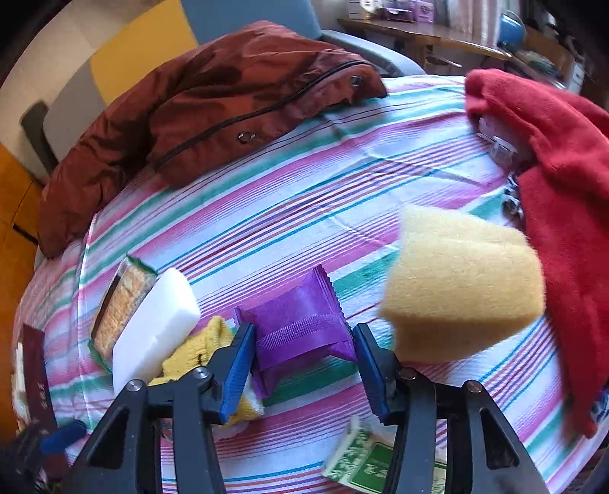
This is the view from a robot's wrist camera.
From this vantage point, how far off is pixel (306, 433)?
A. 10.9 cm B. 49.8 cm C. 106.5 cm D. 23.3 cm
A
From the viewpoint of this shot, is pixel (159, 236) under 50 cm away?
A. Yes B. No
A
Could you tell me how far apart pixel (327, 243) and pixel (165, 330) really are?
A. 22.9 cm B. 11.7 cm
B
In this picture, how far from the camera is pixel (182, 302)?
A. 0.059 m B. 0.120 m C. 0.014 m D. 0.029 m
B
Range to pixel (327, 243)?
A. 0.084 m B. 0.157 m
B
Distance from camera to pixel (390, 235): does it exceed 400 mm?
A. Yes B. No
B
